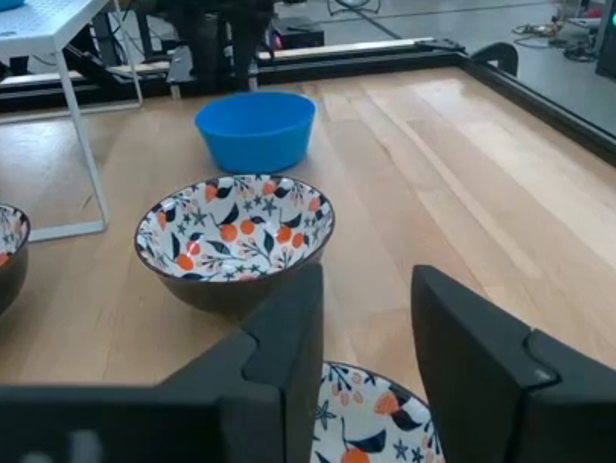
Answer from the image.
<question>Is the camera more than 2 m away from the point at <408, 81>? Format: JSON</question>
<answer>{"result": false}</answer>
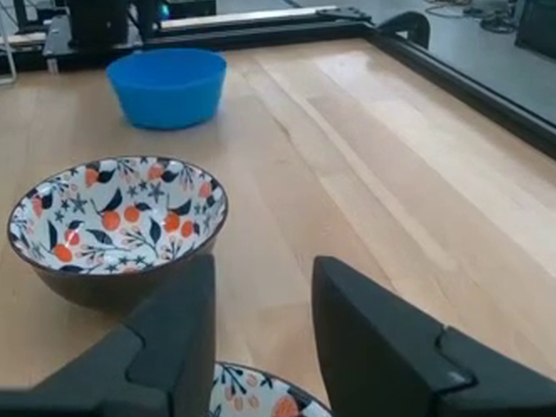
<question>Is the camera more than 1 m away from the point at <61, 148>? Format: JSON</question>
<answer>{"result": false}</answer>
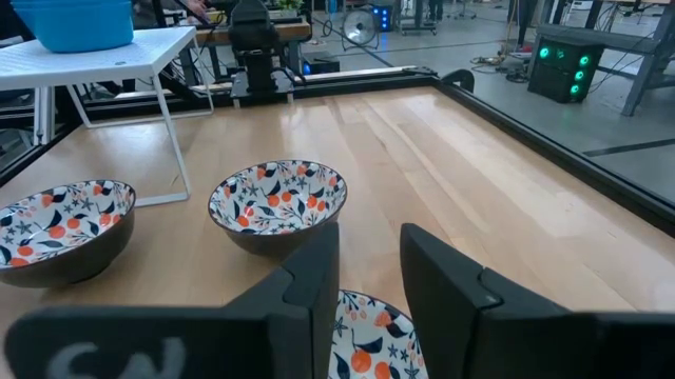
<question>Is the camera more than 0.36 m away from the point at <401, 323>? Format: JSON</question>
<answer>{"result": false}</answer>
